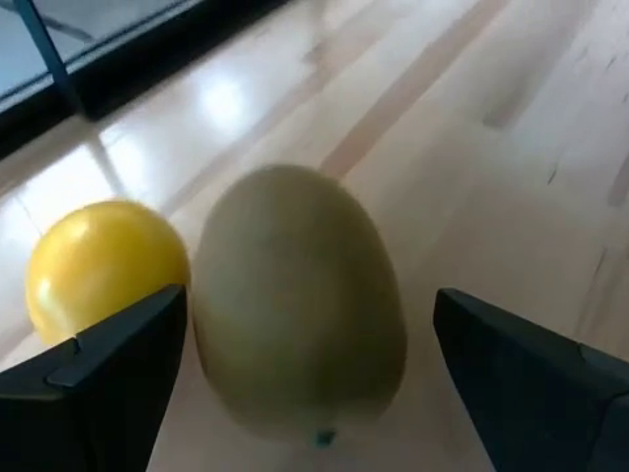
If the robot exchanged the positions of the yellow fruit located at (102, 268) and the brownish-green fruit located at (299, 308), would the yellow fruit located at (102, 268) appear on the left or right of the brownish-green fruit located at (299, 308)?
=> right
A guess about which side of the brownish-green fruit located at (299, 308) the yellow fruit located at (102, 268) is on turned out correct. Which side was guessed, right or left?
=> left
